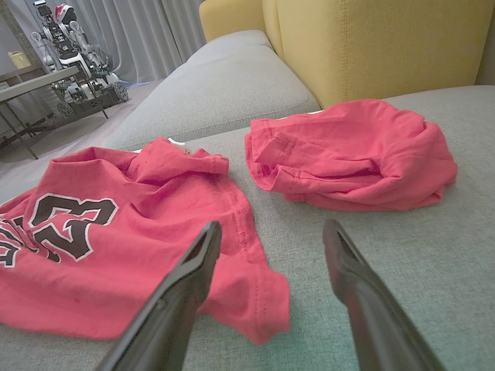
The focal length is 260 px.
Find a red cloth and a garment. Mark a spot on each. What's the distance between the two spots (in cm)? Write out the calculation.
Red cloth: at (355, 157), depth ~ 19.3 cm
Garment: at (54, 267), depth ~ 18.0 cm
Gap across the image ~ 23.2 cm
Depth gap = 19.3 - 18.0 = 1.3 cm
Straight-line distance = sqrt(gap across the image**2 + depth gap**2) = sqrt(23.2**2 + 1.3**2) = 23.2 cm
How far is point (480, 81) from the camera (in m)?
0.475
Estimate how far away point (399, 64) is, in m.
0.455
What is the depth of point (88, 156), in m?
0.290
